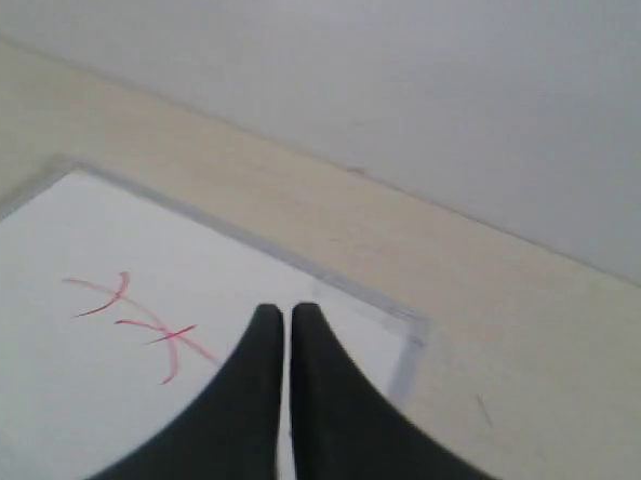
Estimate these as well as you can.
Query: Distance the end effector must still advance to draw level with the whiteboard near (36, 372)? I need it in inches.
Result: 9.2
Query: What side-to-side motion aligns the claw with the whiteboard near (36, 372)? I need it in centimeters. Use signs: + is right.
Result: -18.9
